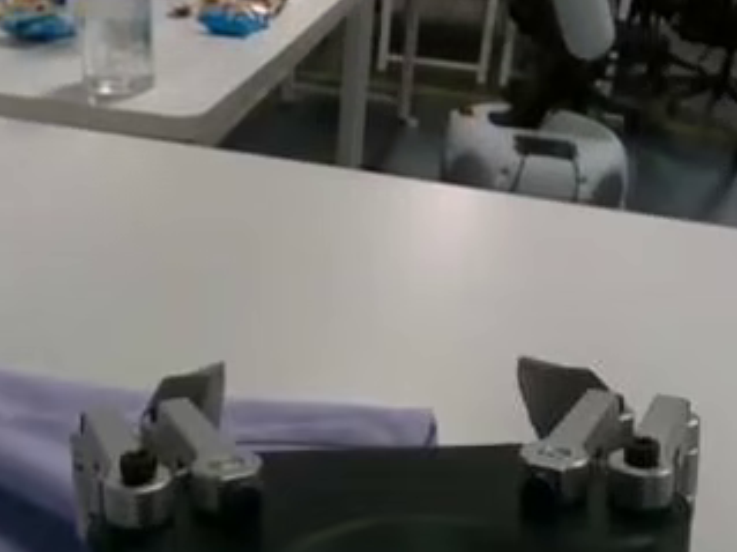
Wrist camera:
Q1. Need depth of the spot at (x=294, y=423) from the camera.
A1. 0.355m.

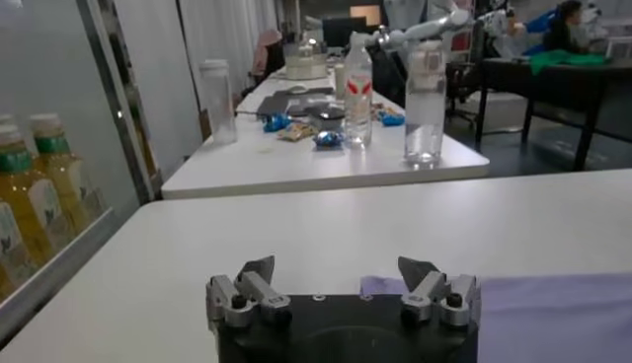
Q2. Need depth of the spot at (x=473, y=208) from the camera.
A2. 0.435m.

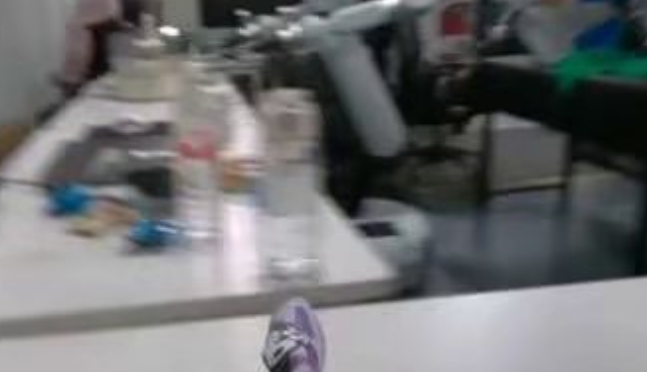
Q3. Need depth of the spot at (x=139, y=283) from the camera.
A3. 0.722m.

